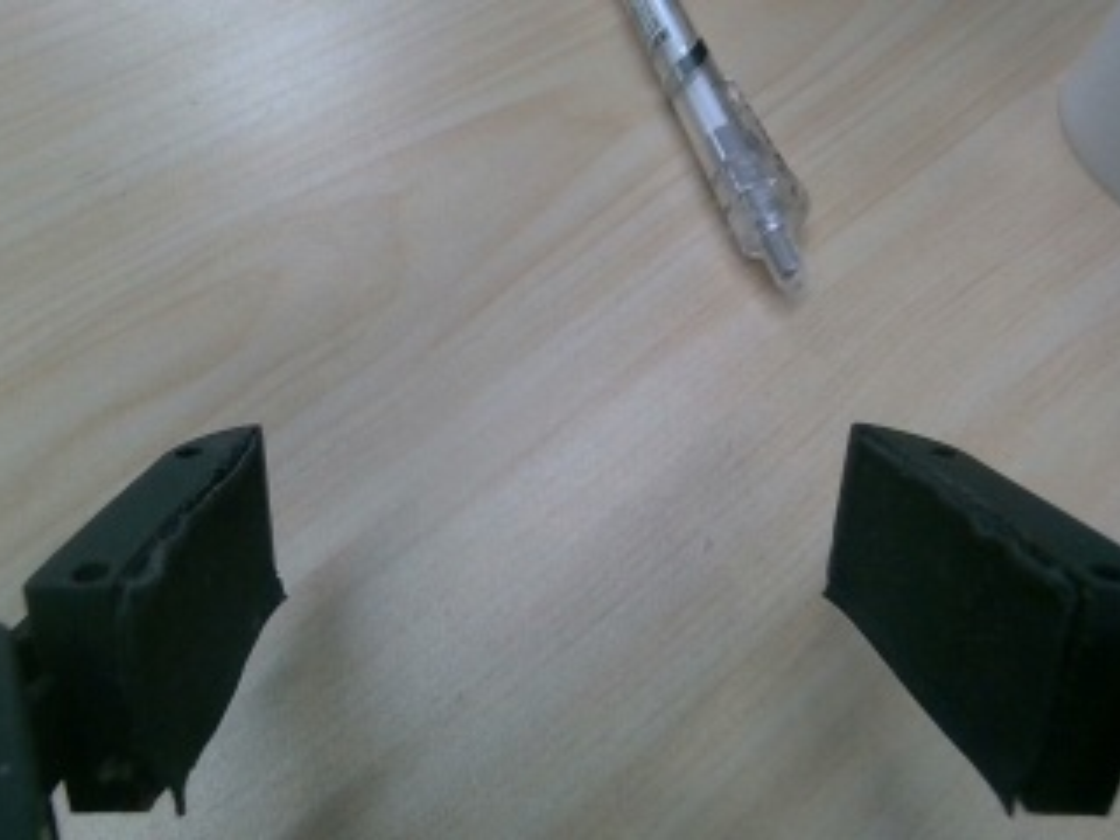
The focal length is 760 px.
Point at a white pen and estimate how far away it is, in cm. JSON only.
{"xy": [750, 180], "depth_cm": 15.0}
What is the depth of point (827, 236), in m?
0.155
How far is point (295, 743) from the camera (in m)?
0.113
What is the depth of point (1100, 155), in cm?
15.7
